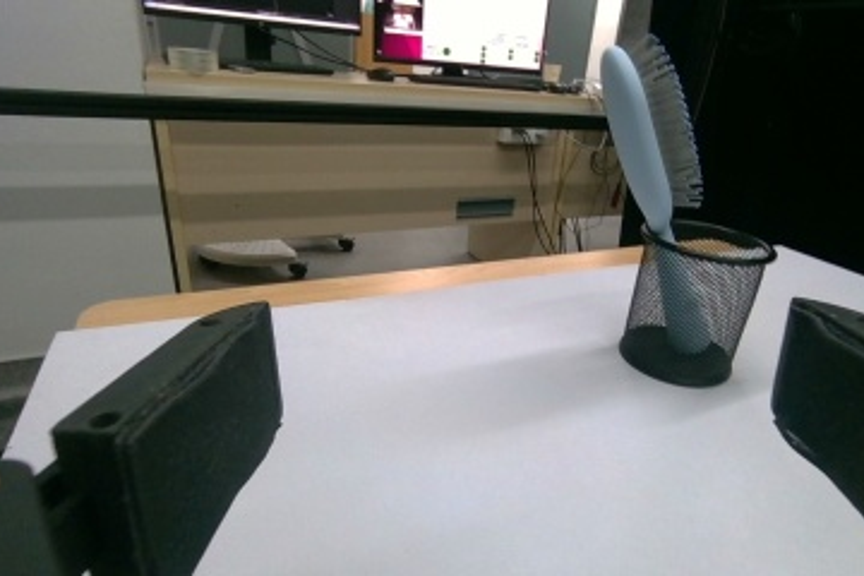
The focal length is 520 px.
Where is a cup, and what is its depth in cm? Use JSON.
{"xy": [702, 272], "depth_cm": 33.5}
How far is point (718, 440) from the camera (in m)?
0.315
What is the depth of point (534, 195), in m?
1.767
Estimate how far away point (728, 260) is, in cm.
32.7
